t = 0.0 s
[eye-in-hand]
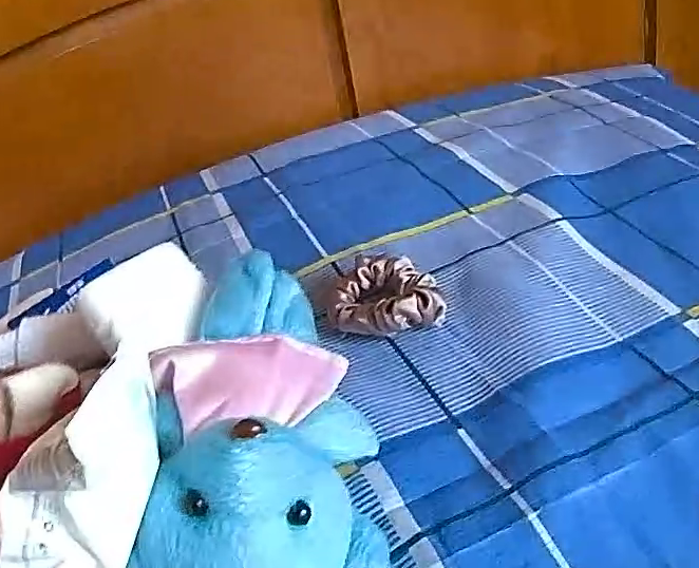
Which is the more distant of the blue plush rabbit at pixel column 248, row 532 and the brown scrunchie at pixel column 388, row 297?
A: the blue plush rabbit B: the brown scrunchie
B: the brown scrunchie
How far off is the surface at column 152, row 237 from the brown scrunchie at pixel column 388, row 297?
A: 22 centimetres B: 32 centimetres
A: 22 centimetres
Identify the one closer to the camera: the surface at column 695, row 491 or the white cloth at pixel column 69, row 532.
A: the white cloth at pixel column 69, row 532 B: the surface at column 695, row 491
A: the white cloth at pixel column 69, row 532
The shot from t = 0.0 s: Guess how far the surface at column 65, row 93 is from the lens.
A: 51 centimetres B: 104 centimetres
A: 51 centimetres
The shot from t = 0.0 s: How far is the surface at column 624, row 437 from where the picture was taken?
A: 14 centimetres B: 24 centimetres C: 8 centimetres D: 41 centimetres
B: 24 centimetres
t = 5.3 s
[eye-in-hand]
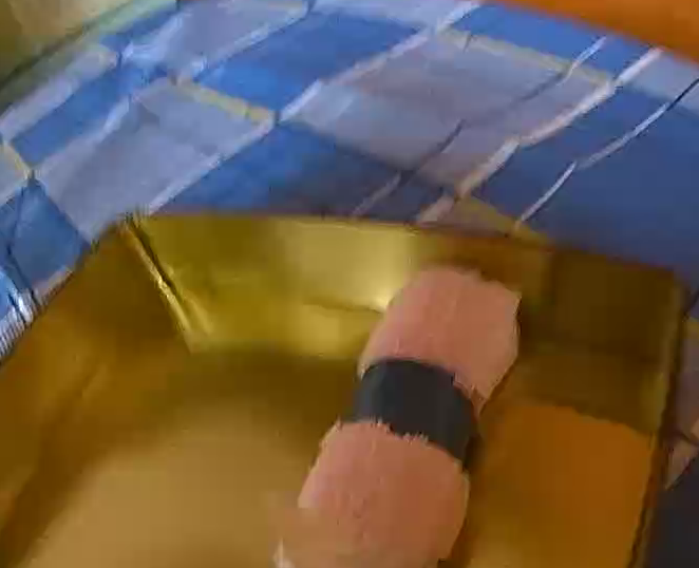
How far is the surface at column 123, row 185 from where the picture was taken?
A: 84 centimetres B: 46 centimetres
B: 46 centimetres
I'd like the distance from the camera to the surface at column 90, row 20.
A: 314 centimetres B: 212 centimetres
A: 314 centimetres
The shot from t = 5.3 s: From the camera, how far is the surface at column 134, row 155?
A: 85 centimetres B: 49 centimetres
B: 49 centimetres
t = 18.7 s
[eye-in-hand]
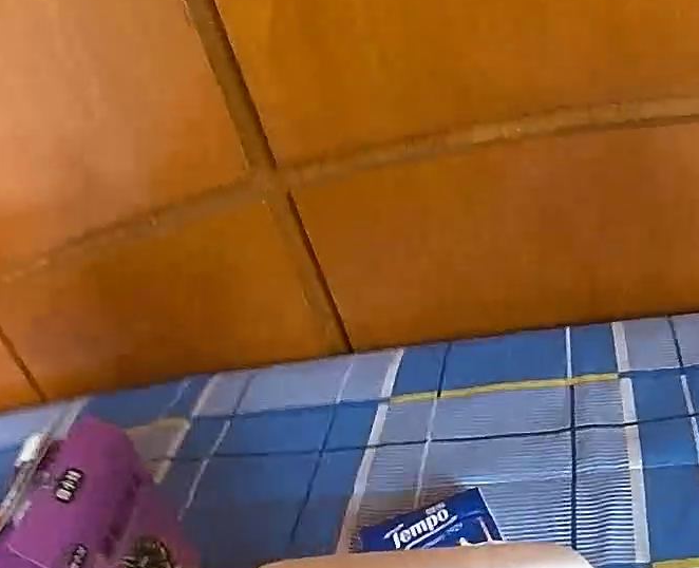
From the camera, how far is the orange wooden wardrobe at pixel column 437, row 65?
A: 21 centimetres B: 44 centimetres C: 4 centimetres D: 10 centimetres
B: 44 centimetres
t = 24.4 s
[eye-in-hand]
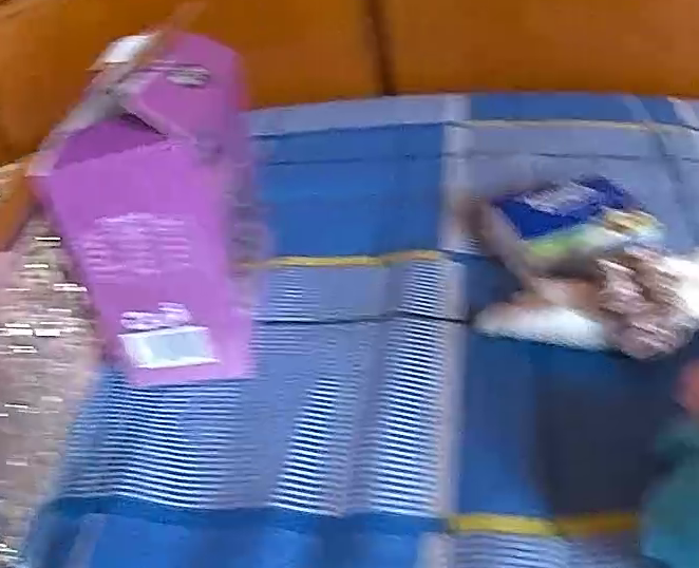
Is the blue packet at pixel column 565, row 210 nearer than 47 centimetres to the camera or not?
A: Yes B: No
A: Yes
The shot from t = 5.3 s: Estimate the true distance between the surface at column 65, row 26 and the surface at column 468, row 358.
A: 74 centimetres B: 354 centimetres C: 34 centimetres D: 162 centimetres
B: 354 centimetres
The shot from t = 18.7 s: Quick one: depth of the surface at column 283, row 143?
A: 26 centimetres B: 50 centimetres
B: 50 centimetres
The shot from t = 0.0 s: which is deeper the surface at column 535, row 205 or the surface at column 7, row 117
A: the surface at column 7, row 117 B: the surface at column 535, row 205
A: the surface at column 7, row 117
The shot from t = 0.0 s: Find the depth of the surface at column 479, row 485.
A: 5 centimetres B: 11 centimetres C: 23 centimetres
C: 23 centimetres
